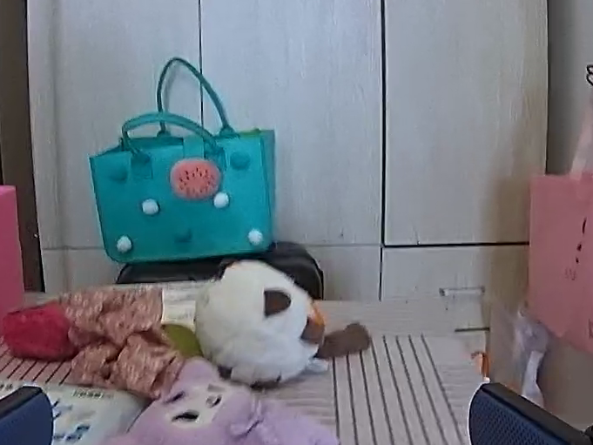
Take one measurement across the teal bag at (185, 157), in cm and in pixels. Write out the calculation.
Actual span ≈ 30.0 cm
Edge pixels: (90, 165), (274, 151)
Span in pixels = √((274 - 90)² + (165 - 151)²) = 185 px
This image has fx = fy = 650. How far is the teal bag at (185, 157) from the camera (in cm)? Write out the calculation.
Distance = focal length · actual span / span in pixels = 650 · 30.0 / 185 = 105.4 cm
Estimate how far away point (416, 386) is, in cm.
40.0
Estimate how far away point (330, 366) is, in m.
0.430
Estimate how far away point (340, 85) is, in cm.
117.1
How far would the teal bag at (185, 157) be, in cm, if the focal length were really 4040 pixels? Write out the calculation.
Distance = focal length · actual span / span in pixels = 4040 · 30.0 / 185 = 655.1 cm
